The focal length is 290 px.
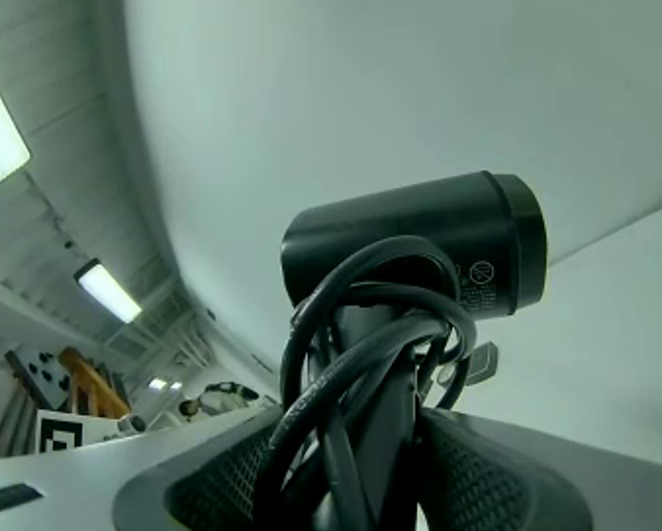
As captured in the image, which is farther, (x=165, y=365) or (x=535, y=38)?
(x=165, y=365)

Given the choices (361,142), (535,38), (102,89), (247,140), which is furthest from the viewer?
(102,89)

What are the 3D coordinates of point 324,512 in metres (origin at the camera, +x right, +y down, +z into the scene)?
(-0.003, 0.077, 0.076)

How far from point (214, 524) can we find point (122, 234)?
275.6cm

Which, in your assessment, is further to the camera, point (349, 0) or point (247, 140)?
point (247, 140)

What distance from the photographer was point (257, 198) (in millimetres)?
974

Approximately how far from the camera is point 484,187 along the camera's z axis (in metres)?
0.126

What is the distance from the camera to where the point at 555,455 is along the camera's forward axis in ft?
0.188

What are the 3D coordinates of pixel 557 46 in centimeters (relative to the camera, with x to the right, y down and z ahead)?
(28.6, -28.7, 26.7)

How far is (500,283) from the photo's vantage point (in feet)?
0.401

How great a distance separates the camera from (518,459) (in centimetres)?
6.0

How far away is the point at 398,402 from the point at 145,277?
11.393 feet

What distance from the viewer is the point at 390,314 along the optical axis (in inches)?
4.38

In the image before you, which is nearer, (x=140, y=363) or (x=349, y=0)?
(x=349, y=0)

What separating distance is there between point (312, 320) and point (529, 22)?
455 millimetres

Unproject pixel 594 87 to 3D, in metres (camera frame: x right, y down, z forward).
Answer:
(0.339, -0.237, 0.266)

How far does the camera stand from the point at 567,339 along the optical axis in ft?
1.086

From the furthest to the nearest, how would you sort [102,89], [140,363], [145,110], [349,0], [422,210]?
[140,363] → [102,89] → [145,110] → [349,0] → [422,210]

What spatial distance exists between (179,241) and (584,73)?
2298 mm

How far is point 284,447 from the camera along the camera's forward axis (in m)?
0.087

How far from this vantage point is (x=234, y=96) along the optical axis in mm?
713

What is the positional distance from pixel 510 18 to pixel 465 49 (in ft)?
0.258

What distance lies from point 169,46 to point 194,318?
4.102 m
